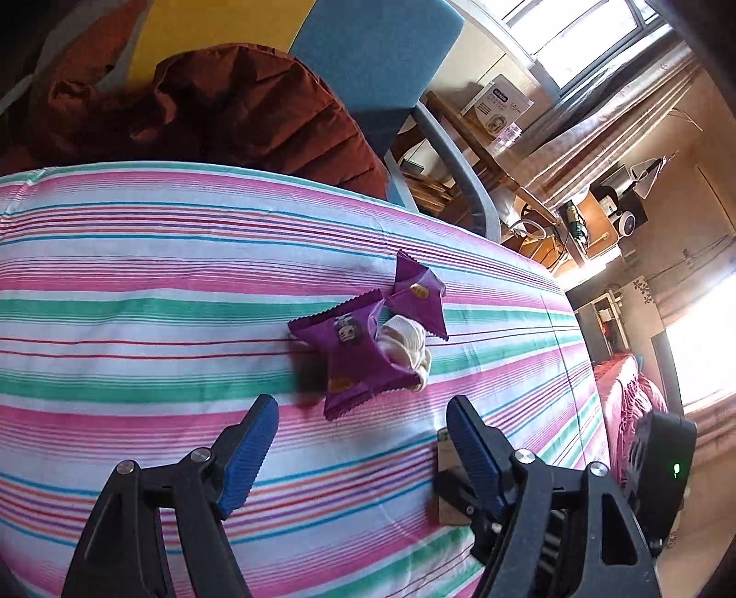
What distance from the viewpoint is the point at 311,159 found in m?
0.31

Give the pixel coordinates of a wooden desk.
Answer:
(497, 152)

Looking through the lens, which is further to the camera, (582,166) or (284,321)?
(582,166)

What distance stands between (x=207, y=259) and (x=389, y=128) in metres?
0.73

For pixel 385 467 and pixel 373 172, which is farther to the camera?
pixel 373 172

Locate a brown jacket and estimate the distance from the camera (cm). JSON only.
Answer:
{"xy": [230, 106], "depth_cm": 24.2}

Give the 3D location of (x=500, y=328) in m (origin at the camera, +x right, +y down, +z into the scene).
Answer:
(0.156, 0.008, 0.292)

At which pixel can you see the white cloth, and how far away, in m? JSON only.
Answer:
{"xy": [405, 343], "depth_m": 0.154}

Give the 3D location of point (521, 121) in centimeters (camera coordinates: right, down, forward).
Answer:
(78.0, -97.6, 95.5)

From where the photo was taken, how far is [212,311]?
145 millimetres

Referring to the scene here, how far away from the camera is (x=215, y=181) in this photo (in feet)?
0.59

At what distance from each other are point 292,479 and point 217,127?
1.243 ft

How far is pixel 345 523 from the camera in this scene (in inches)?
5.19

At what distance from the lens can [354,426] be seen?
162 millimetres

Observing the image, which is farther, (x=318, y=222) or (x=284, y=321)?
(x=318, y=222)

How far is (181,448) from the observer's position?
10.8 centimetres

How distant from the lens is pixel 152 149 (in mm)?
248

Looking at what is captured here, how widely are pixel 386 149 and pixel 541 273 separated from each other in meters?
0.56

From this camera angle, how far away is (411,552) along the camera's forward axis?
139 millimetres

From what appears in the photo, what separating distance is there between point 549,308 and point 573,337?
0.11 metres
